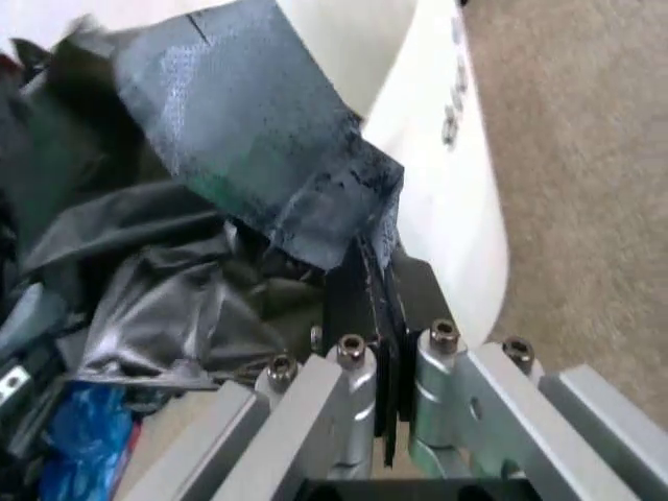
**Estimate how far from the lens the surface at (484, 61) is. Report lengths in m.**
The depth is 0.457 m.

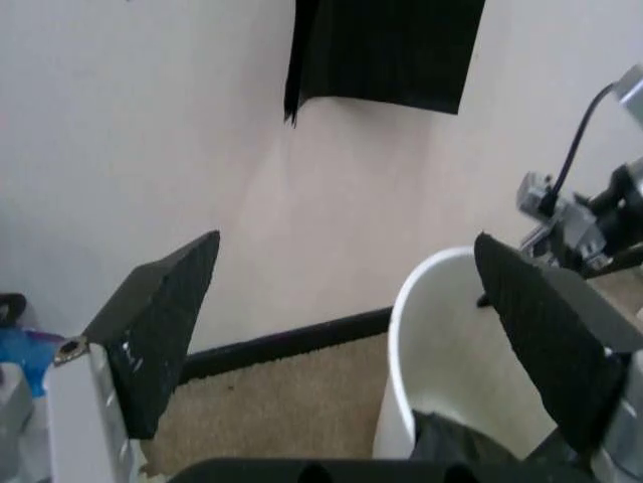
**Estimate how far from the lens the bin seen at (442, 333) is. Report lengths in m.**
The depth is 0.476 m.

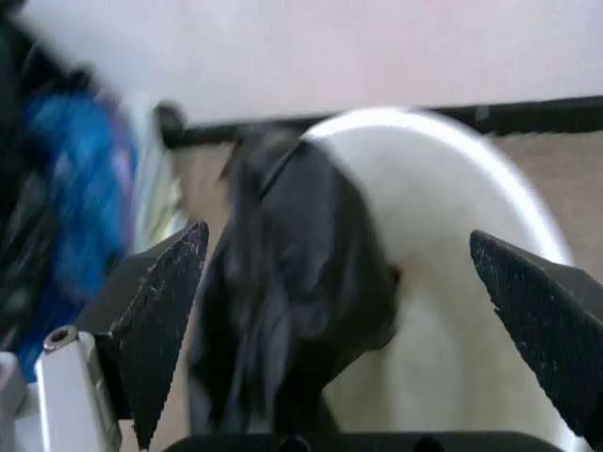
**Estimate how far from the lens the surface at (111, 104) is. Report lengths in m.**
The depth is 0.631 m.

